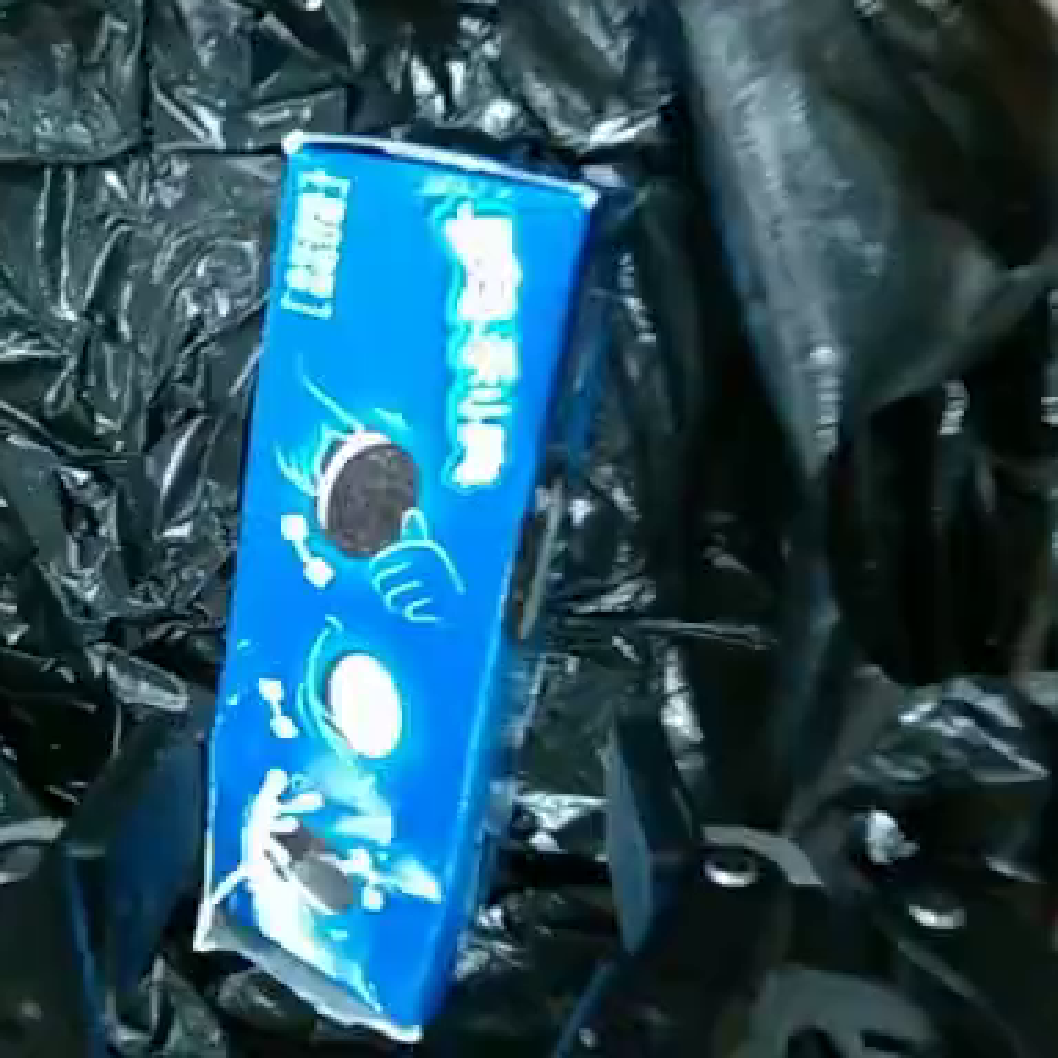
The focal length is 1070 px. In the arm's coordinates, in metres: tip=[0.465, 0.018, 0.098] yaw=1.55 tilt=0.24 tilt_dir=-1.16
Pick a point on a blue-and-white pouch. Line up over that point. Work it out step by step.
Blue-and-white pouch: at (398, 560)
Going straight down, the gripper lands at: (467, 642)
Gap right in the picture ≈ -0.013 m
Gap up in the picture ≈ 0.015 m
Picture right, in the arm's axes = (cos(yaw), sin(yaw)) = (cos(1.55), sin(1.55)) = (0.021, 1.000)
Picture up, in the arm's axes = (-sin(yaw), cos(yaw)) = (-1.000, 0.021)
Move = gap right × picture right + gap up × picture up = -0.013 × (0.021, 1.000) + 0.015 × (-1.000, 0.021) = (-0.015, -0.013) m
New position = tip + move = (0.465, 0.018) + (-0.015, -0.013) = (0.450, 0.005) m
Length of the move = √((-0.015)² + (-0.013)²) = 0.01985 m
Already lined up (within 0.02 m)? 0.01985 < 0.02, so yes
